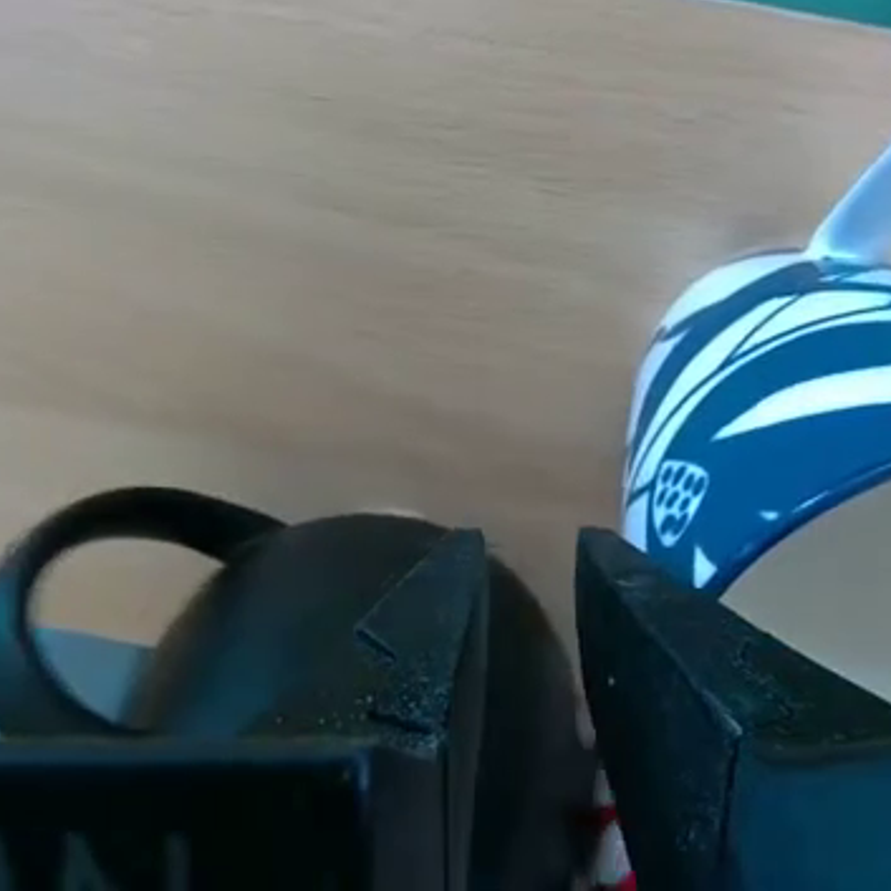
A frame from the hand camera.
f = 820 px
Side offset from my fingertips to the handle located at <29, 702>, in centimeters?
I'd say 8.5 cm to the left.
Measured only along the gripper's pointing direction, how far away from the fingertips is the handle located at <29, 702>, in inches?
Something like 0.7 in.
